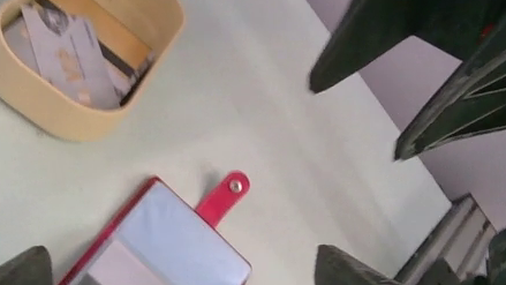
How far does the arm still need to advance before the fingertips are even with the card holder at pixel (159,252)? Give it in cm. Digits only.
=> 10.1
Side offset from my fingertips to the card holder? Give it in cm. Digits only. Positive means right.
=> -1.7
